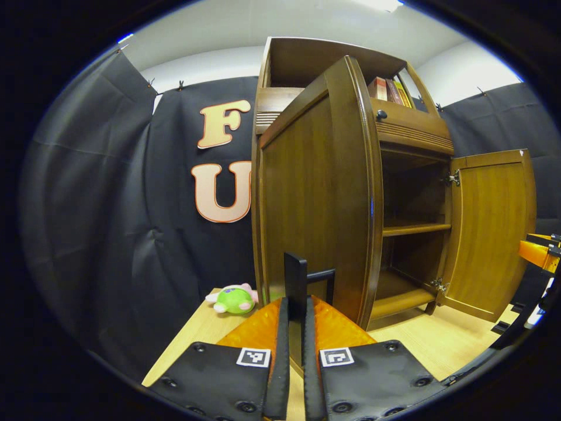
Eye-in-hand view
(1) So how far away from us is the dark bar handle at pixel column 300, row 286 in this picture? Answer in centimetres. No need to be exact.
Solution: around 11 cm
(2) From where the camera stands, is the small green plush toy at pixel column 234, row 298 or the surface at column 389, row 264 closer?
Solution: the small green plush toy at pixel column 234, row 298
(3) The surface at column 381, row 104 is how far from the camera? Answer in centimetres. No need to be exact.
Solution: around 37 cm
